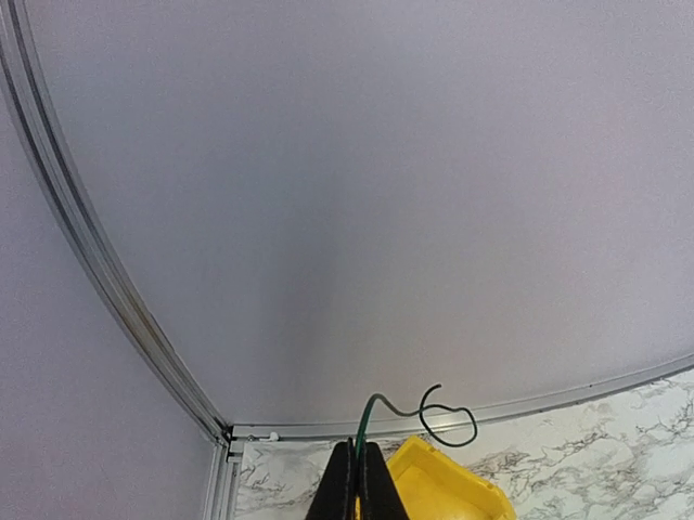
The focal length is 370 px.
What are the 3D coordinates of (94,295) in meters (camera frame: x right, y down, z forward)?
(-0.289, 0.031, 0.338)

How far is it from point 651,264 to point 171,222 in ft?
1.808

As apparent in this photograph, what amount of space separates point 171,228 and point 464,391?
0.437m

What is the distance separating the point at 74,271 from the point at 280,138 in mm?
260

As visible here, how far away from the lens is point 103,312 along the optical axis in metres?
0.348

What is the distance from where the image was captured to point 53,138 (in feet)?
0.804

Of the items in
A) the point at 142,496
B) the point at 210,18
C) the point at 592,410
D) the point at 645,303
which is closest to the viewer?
the point at 210,18

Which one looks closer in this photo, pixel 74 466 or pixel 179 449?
pixel 74 466

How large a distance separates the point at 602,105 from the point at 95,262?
51.7 cm

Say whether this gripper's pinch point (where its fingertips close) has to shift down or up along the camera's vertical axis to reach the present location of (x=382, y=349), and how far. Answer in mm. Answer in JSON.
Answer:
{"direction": "down", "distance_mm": 45}

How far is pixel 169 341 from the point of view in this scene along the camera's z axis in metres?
0.429

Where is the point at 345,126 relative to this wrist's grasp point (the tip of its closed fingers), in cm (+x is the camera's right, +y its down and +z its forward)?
(-0.7, -16.2, 17.5)

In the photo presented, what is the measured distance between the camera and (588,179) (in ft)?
0.957

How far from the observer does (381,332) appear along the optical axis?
0.411m

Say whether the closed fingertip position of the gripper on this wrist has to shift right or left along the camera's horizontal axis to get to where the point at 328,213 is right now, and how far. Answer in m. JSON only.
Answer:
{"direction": "left", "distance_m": 0.023}

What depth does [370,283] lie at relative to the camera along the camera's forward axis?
367 millimetres

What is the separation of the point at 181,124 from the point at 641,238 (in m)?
0.485

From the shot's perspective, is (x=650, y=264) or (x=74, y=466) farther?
(x=650, y=264)

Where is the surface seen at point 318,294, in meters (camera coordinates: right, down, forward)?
(-0.037, 0.027, 0.375)

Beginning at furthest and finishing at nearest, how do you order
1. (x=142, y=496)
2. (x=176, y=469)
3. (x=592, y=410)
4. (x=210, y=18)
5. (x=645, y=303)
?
(x=592, y=410) → (x=176, y=469) → (x=645, y=303) → (x=142, y=496) → (x=210, y=18)

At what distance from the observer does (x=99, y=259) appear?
1.068 ft

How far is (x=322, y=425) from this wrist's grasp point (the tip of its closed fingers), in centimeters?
49.5

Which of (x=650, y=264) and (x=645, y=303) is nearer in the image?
(x=650, y=264)

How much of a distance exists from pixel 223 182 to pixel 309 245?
0.319 feet

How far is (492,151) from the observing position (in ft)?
0.916

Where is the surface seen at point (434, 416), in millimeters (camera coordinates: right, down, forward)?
(126, 232, 530)

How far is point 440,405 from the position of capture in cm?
51.7
